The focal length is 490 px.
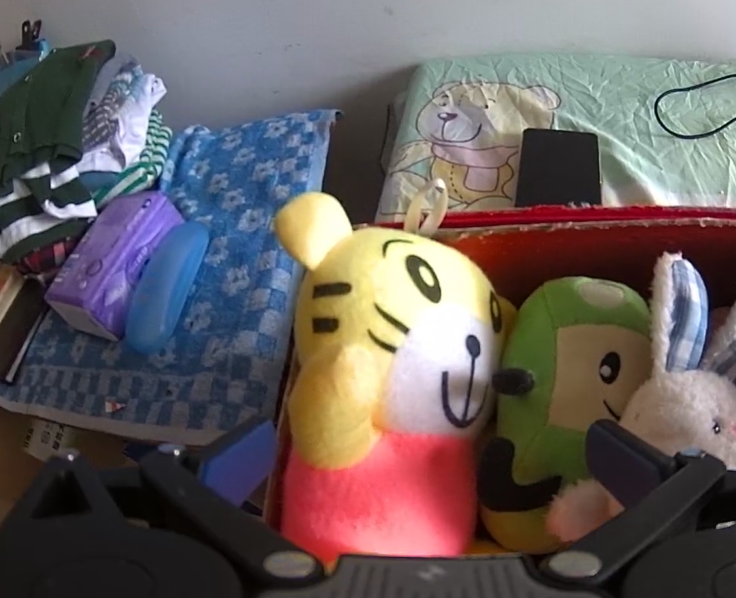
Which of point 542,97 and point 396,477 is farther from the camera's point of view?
point 542,97

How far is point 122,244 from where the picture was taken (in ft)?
1.447

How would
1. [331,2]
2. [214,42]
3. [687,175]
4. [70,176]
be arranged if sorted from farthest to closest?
[214,42], [331,2], [70,176], [687,175]

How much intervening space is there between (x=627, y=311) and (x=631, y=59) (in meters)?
0.465

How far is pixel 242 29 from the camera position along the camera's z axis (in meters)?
0.565

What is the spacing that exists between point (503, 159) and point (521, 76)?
0.153m

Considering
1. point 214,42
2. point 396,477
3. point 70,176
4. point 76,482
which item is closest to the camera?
point 76,482

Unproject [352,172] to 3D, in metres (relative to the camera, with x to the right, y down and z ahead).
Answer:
(-0.027, -0.199, 0.752)

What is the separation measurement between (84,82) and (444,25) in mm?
431

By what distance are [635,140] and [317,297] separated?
386 millimetres

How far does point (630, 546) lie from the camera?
58 millimetres

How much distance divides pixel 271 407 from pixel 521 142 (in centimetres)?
32.6

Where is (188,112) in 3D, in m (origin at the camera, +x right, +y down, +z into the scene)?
(-0.290, -0.290, 0.693)

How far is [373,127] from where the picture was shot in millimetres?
676

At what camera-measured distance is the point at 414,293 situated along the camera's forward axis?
0.584ft

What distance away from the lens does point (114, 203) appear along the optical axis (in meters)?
0.495

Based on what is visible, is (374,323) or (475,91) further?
(475,91)

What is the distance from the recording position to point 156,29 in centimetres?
57.0

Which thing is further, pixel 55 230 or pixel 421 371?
pixel 55 230

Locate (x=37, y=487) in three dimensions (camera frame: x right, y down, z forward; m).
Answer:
(-0.067, 0.036, 0.075)

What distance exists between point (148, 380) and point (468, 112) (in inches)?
16.24

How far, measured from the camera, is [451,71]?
533 millimetres

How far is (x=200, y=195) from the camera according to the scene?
1.803ft
